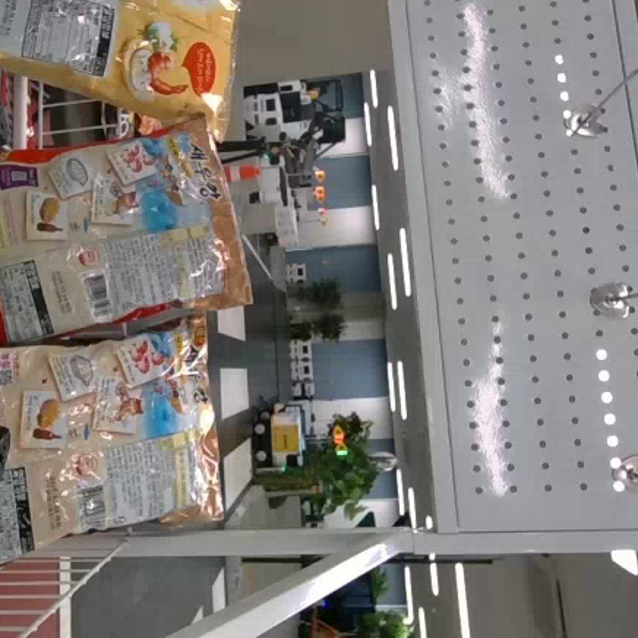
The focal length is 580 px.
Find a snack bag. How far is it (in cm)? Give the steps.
Position in the image: (107, 231)
Edge pixels: (88, 147), (118, 318)
Span in pixels = √((118 − 88)² + (318 − 147)²) = 174 px
Physical span ≈ 14.2 cm
Depth = focal length × physical span ÷ span in pixels = 580 × 14.2 ÷ 174 = 47.3 cm
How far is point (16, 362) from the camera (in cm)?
41.4
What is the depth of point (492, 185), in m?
0.463
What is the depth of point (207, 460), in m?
0.469
